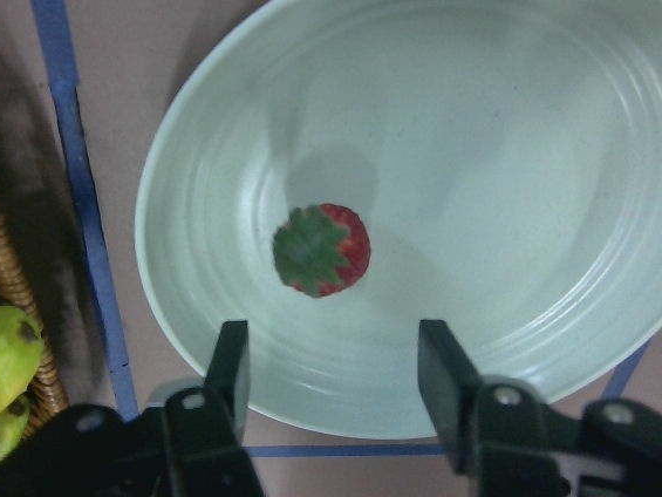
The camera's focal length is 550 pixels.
**Question:** In a selfie-style mirrored version of this photo, is the plate seen at (455, 87) on the right side?
**Answer:** no

**Question:** If you cut the photo in half but wanted to keep the part of the plate seen at (455, 87), which half would you throw away, left or right?
**Answer:** left

